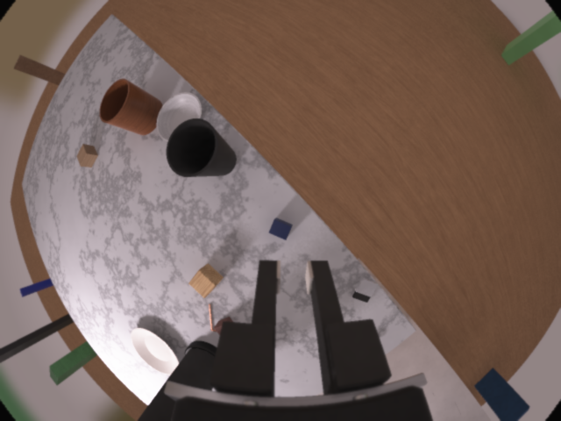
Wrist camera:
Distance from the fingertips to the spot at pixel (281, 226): 6.5 inches.
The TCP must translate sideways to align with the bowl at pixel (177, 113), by 7.5 inches left.
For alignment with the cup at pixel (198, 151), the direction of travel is left.
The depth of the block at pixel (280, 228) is 11.4 inches.
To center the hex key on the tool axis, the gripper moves 5.3 inches left and 9.3 inches down.
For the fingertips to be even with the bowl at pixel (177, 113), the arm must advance 10.4 inches.
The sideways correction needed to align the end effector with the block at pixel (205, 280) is 4.8 inches left.
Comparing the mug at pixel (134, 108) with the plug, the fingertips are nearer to the plug.
